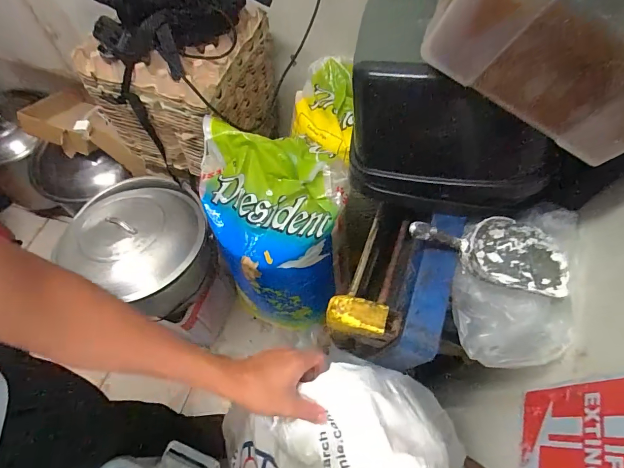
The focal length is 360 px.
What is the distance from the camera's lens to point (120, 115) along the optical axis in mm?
770

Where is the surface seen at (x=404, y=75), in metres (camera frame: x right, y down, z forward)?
(0.109, -0.189, 0.433)

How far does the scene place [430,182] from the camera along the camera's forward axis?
519 millimetres

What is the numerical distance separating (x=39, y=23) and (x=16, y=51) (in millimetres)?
183

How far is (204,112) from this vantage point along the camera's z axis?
0.669m

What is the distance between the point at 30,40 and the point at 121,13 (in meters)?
0.572

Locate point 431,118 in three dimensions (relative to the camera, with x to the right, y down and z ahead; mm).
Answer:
(153, -147, 466)

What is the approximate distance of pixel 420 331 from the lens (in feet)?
1.524

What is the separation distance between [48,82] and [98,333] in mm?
1283

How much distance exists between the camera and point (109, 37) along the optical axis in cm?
64.3

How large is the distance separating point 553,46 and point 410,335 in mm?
344

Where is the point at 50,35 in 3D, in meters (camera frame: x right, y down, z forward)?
(-0.695, -0.527, 0.970)

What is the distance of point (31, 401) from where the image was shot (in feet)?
1.931

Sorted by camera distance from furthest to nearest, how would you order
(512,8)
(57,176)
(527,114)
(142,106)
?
(57,176) → (142,106) → (527,114) → (512,8)

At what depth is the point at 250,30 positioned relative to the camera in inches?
28.21

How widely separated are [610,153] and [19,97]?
1646mm

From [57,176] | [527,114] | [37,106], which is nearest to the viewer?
[527,114]

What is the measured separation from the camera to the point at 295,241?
635mm

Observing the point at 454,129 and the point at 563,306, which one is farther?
the point at 563,306

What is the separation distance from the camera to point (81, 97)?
4.211 feet

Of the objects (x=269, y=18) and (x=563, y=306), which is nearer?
(x=563, y=306)

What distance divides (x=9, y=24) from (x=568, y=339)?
142.1 centimetres

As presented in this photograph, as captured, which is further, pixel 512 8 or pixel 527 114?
pixel 527 114
